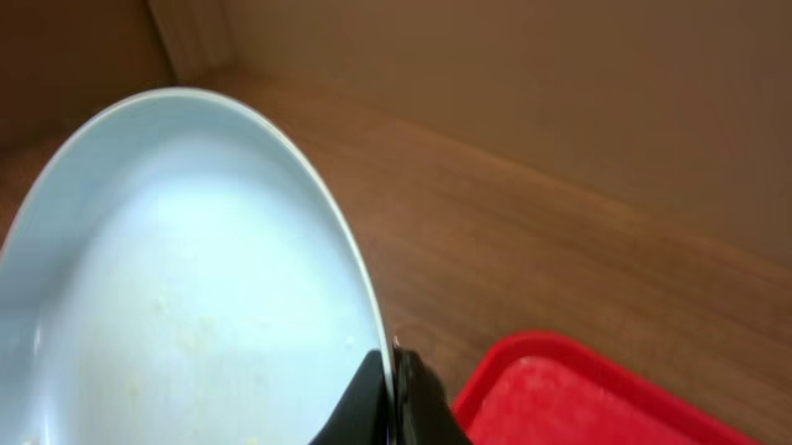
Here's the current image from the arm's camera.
Robot, is the white plate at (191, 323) under 3 centimetres from your finger tips?
no

